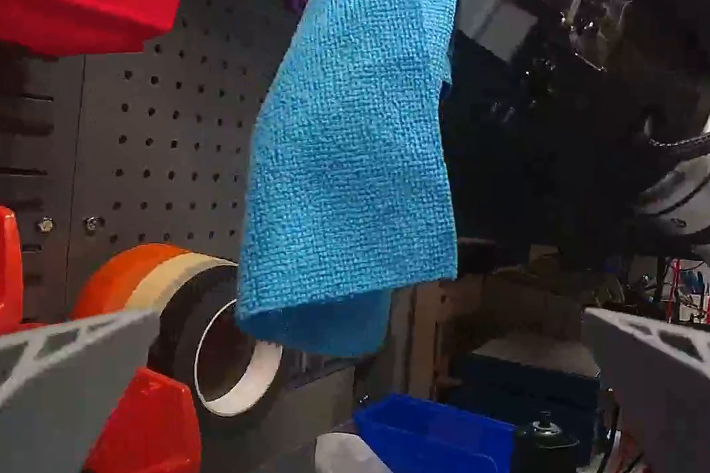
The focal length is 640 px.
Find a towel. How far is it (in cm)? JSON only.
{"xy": [349, 197], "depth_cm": 21.5}
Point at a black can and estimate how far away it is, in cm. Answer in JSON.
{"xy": [543, 451], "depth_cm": 58.8}
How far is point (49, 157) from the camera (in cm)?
42.5
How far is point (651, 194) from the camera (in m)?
0.295
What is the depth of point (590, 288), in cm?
136.1
